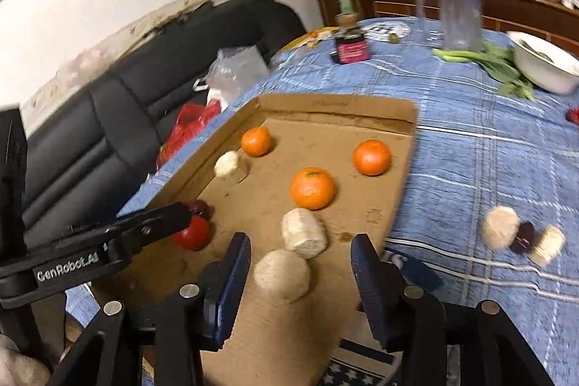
toward the small orange @ (311, 186), the camera-relative depth direction for the shallow cardboard tray @ (267, 368): farther
The white fruit @ (301, 230) is the target; the vertical direction the shallow cardboard tray @ (267, 368) needs to travel in the image is up.
For the small orange @ (311, 186) versus the shallow cardboard tray @ (267, 368) in the camera frame, the vertical direction is up.
